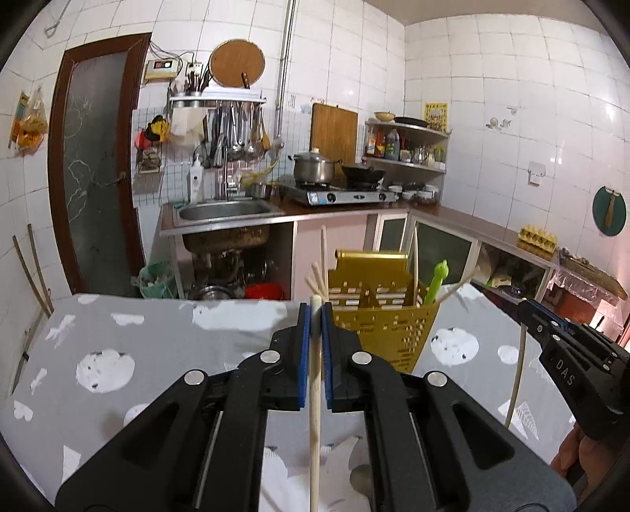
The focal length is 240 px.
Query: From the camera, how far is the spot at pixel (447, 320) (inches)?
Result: 17.1 inches.
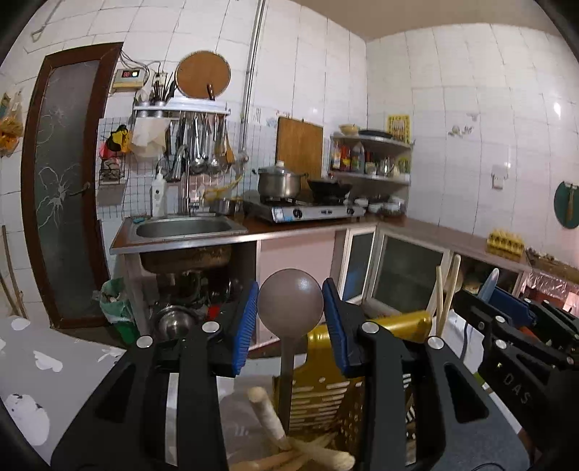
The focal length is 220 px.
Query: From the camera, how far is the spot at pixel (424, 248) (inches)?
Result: 46.5 inches.
